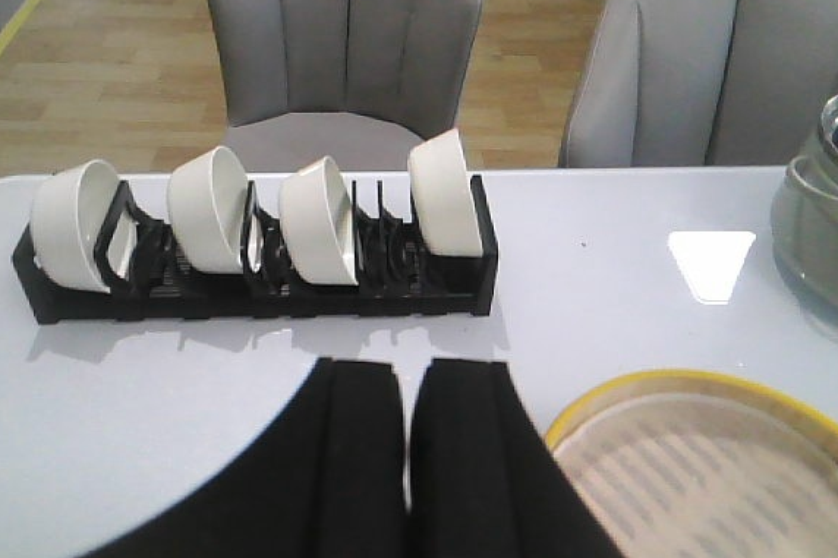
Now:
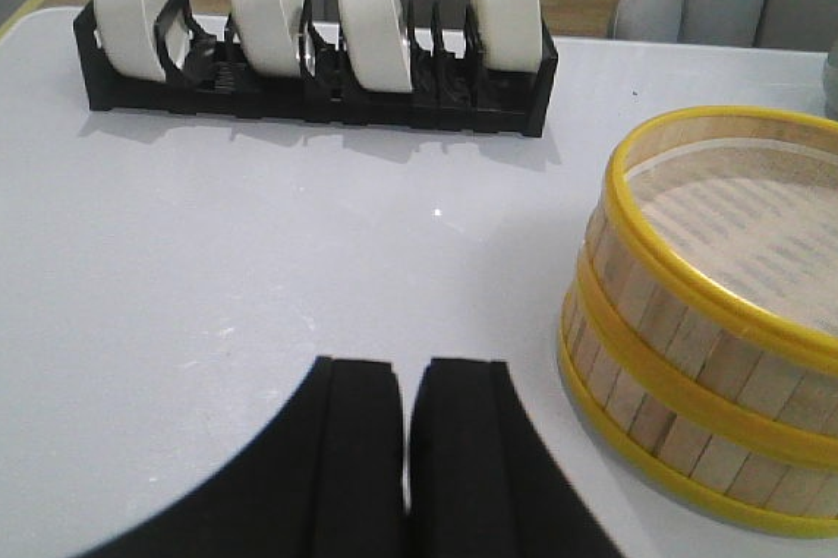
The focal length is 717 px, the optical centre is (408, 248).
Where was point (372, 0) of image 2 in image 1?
[307, 205]
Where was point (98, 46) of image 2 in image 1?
[38, 267]
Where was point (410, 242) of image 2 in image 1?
hidden
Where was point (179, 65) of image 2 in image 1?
[122, 272]
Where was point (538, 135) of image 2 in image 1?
[487, 313]
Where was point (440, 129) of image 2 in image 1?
[389, 315]
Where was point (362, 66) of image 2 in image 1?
[304, 265]
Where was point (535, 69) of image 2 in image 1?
[478, 256]
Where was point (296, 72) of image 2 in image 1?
[239, 271]
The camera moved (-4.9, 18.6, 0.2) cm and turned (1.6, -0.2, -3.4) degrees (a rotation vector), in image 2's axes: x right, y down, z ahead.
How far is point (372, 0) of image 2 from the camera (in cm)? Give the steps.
Match in image 1: (307, 205)
Lens distortion: small
Corrected for the turn = (307, 205) rotated by (-1.6, 0.2, 3.4) degrees = (312, 219)
Parallax in y = 219 - 0 = 219 px
Pixels from centre = 219 - 248 = -29 px
Depth = (focal length × move down - pixels from centre × move ahead) / parallax = (717 × 18.6 - (-29) × 0.2) / 219 = (13336.2 - (-5.8)) / 219 = 13342 / 219 = 60.9 cm
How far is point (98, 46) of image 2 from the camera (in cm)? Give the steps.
Match in image 1: (38, 267)
Lens distortion: small
Corrected for the turn = (38, 267) rotated by (-1.6, 0.2, 3.4) degrees = (40, 265)
Parallax in y = 265 - 46 = 219 px
Pixels from centre = 265 - 248 = 17 px
Depth = (focal length × move down - pixels from centre × move ahead) / parallax = (717 × 18.6 - 17 × 0.2) / 219 = (13336.2 - 3.4) / 219 = 13332.8 / 219 = 60.9 cm
